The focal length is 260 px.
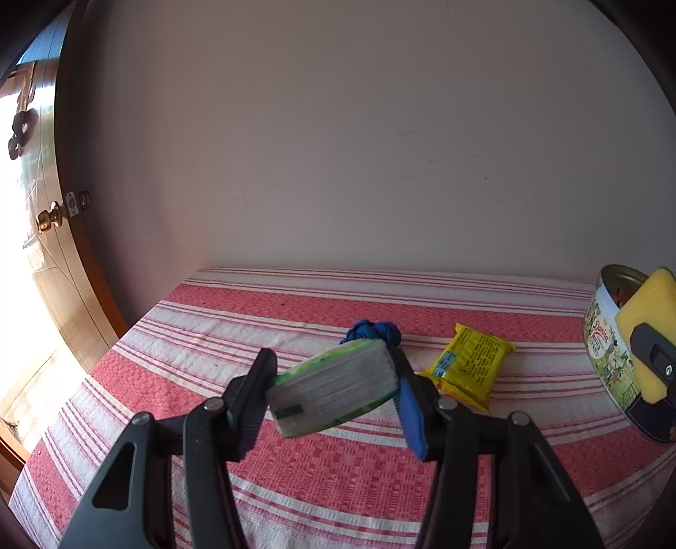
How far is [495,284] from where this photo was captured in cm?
29.4

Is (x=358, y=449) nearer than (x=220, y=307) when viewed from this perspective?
Yes

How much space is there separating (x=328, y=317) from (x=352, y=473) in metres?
0.17

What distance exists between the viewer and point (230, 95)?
0.906 ft

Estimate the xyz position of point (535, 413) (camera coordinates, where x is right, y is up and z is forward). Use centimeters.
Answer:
(15.5, -9.5, 13.3)

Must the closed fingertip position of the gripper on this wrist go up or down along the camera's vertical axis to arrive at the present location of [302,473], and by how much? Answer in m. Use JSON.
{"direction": "down", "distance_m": 0.080}

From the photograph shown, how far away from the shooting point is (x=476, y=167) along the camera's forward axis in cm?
26.0

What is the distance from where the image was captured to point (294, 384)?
0.09 meters

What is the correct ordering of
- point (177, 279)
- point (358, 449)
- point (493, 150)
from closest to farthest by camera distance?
point (358, 449) → point (493, 150) → point (177, 279)

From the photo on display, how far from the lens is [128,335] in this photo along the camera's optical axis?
0.26m

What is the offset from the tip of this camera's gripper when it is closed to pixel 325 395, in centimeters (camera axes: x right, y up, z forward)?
(-0.2, -0.5, -3.9)

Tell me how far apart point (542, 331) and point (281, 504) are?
0.28 m

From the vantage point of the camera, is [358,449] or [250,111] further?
[250,111]

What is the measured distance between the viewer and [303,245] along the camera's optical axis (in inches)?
14.66

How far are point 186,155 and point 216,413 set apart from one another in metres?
0.42

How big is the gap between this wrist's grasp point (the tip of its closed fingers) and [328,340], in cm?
10.9

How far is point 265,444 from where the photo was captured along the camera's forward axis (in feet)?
0.49

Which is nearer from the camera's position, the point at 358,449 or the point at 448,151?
the point at 358,449

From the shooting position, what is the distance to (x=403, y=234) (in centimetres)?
32.9

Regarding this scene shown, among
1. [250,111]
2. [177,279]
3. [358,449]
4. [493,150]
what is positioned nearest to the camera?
[358,449]

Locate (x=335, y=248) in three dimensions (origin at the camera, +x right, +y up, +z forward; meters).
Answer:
(0.007, 0.056, 0.363)

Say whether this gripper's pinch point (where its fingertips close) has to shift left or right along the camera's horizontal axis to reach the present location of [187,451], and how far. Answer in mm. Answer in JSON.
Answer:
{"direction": "left", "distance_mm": 37}

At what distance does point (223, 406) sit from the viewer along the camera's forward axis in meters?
0.07

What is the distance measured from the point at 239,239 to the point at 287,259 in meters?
0.09

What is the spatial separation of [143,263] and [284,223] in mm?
384

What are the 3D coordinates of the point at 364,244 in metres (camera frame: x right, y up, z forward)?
(0.046, 0.059, 0.350)

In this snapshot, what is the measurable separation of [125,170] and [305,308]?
486 mm
